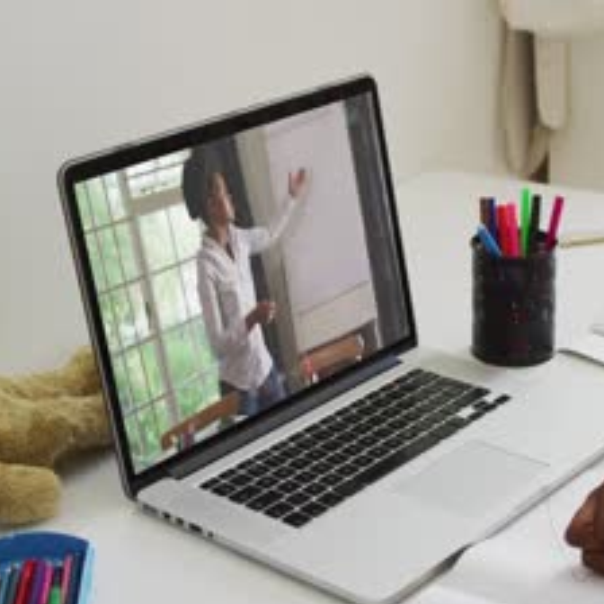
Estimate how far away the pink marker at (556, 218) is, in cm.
110.6
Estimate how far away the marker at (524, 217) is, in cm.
111.7
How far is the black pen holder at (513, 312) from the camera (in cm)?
109.6
